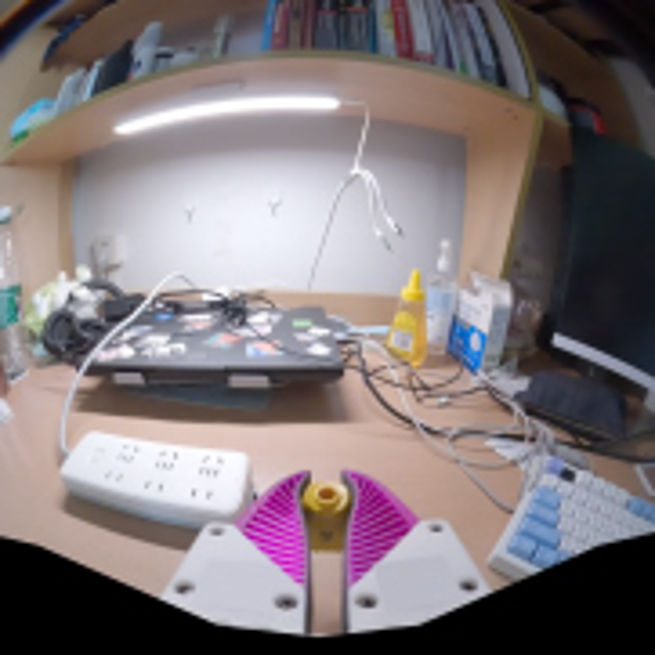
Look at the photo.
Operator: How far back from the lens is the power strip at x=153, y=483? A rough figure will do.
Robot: 0.20m.
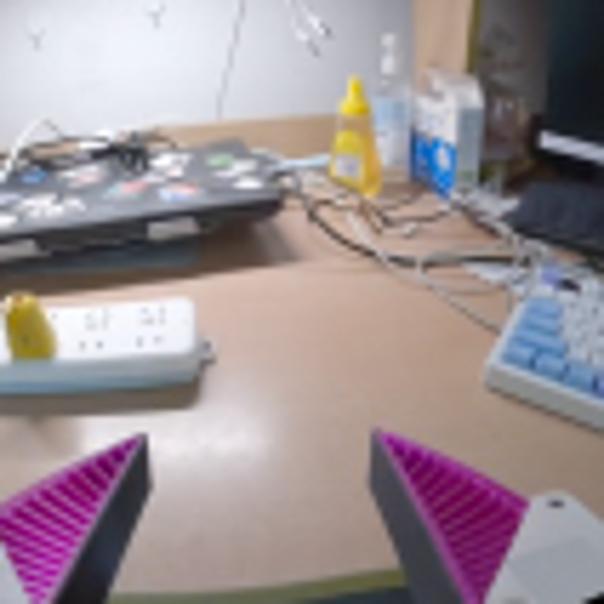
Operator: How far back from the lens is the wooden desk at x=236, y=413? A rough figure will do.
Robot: 0.31m.
